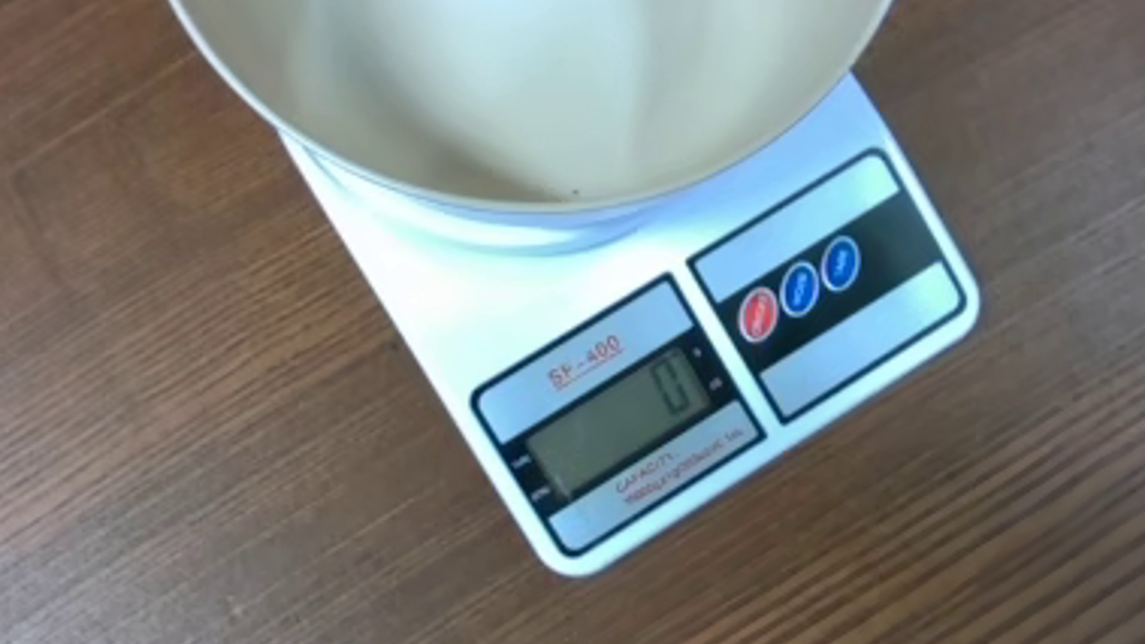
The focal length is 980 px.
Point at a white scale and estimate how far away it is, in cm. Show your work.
Location: (638, 358)
Endpoints: (425, 368), (865, 97)
Apparent span = sqrt((865 - 425)**2 + (368 - 97)**2) = 517 px
Actual span ~ 15.0 cm
Distance from the camera = focal length * actual span / apparent span = 980 * 15.0 / 517 = 28.4 cm
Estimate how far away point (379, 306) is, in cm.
29.8
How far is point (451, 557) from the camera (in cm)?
29.3
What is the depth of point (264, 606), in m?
0.289
